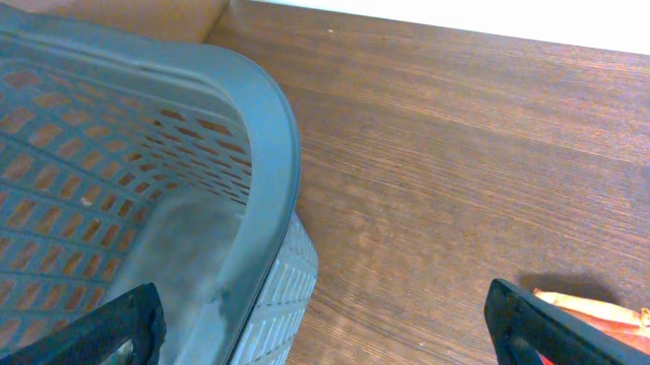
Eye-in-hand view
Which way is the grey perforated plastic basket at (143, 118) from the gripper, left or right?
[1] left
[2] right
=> 1
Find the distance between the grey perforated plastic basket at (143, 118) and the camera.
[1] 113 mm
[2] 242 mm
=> 2
